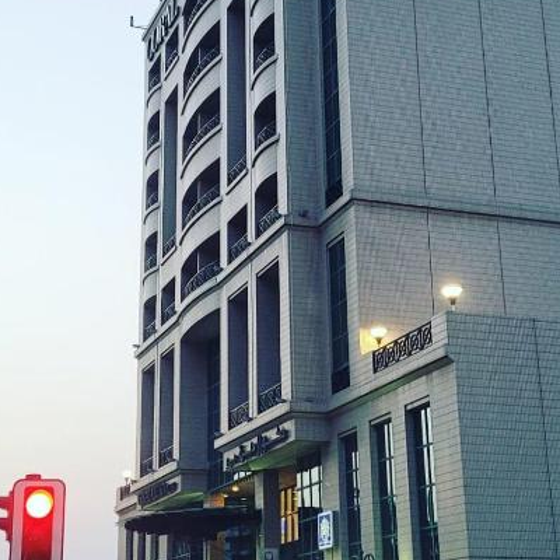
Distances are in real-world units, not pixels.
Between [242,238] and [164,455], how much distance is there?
1428cm

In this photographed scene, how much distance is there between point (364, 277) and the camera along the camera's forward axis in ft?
129

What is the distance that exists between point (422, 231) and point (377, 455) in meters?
8.14

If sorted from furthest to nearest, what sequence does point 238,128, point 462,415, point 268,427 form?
point 238,128 > point 268,427 > point 462,415

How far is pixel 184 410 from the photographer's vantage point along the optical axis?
54.7m

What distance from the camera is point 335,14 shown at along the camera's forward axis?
43826 mm

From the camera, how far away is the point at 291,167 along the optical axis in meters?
43.4

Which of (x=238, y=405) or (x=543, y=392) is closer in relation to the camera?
(x=543, y=392)

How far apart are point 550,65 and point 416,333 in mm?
14731

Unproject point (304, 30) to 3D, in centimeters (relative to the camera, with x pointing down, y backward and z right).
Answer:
(-979, -4526, 96)

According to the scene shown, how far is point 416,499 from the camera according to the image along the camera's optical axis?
3493cm

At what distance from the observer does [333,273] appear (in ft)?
137

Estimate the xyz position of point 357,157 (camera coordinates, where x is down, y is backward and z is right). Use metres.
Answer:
(-4.29, -40.62, 2.71)

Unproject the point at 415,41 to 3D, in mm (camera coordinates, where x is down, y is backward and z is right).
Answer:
(-8813, -42811, 4980)

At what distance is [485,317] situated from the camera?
111 ft

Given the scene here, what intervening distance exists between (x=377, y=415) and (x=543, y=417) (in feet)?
19.2

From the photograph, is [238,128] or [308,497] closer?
[308,497]

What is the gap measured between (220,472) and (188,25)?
2278cm

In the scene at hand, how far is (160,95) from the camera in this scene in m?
64.9

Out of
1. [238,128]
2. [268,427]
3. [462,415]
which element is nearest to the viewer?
[462,415]

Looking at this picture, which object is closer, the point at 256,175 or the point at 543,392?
the point at 543,392

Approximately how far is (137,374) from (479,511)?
34.2m

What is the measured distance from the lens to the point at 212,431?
54.4 meters
